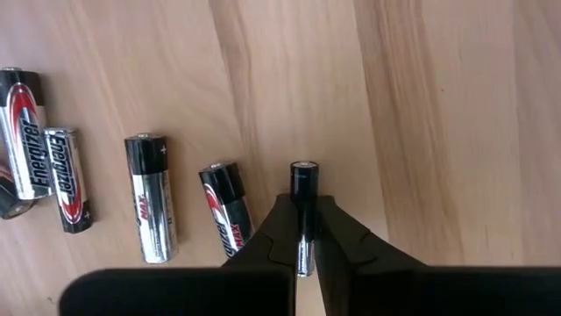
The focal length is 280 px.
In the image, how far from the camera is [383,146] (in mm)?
96

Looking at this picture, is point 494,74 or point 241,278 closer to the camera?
point 241,278

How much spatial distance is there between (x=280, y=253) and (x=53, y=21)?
0.116 m

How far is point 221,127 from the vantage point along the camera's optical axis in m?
0.103

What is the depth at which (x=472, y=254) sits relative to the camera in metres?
0.101

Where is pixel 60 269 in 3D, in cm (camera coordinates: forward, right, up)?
(13.0, -10.3, -5.0)

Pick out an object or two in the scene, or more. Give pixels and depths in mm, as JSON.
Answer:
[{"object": "dark thin battery", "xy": [303, 206], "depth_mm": 98}]

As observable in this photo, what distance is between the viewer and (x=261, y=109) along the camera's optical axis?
99 millimetres

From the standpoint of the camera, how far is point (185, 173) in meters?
0.109

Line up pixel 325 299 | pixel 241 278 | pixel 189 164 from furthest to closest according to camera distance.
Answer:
pixel 189 164 > pixel 325 299 > pixel 241 278

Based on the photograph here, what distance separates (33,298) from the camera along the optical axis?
0.137m

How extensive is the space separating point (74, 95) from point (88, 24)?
27mm

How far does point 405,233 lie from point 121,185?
0.367 feet

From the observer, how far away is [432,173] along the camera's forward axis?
0.096 metres

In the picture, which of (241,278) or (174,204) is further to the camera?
(174,204)

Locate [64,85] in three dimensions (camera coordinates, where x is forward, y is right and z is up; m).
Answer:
(0.107, -0.084, 0.029)

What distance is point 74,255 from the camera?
5.00 inches

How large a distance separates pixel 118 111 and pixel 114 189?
0.032m
